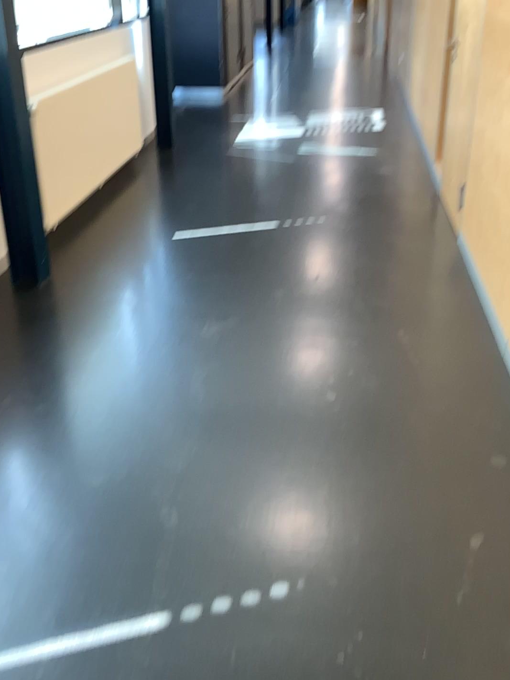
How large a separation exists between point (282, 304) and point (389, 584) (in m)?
1.86

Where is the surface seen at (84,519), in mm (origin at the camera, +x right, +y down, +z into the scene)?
(-515, 541, 2364)

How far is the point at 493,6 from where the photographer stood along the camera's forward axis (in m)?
3.58

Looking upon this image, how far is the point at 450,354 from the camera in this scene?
330cm

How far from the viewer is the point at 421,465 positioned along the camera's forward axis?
2.60m

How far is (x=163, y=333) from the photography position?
11.5ft

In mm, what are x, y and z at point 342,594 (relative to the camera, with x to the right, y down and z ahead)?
(234, 674, 2081)

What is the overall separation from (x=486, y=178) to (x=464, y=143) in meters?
0.69

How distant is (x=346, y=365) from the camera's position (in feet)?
10.5

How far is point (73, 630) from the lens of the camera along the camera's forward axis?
78.3 inches

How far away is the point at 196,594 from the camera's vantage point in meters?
2.09

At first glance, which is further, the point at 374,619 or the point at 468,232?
the point at 468,232

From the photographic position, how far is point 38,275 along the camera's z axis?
404cm

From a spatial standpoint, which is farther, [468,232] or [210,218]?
[210,218]

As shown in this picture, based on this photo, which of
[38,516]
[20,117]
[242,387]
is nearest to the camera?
[38,516]

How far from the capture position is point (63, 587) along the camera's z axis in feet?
6.94

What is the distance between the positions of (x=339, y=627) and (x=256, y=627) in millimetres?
208

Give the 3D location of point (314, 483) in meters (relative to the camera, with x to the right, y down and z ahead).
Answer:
(0.19, 0.46, 2.51)

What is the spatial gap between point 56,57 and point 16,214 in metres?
1.35

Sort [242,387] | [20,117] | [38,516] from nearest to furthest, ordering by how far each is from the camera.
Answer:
1. [38,516]
2. [242,387]
3. [20,117]

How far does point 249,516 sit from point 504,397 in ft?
3.87

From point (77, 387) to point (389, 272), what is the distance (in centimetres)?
187
